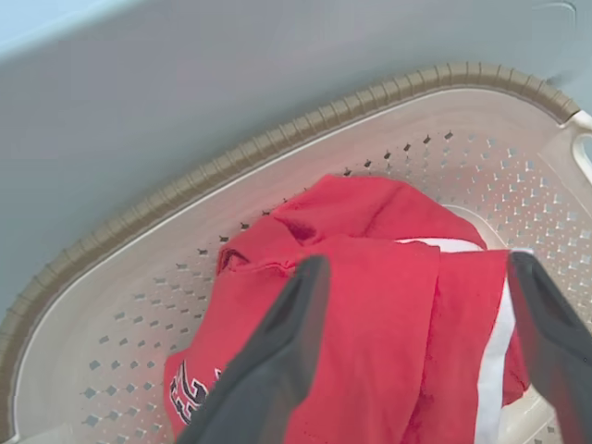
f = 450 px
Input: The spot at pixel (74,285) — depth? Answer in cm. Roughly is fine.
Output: 21 centimeters
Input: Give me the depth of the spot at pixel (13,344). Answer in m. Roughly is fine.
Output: 0.20 meters
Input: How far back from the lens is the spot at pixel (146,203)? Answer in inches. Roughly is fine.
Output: 8 inches
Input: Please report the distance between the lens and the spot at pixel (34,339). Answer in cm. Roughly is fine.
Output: 21 centimeters
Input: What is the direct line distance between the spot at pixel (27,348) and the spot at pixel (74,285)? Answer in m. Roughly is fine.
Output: 0.03 meters
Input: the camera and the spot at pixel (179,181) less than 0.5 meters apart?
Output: yep
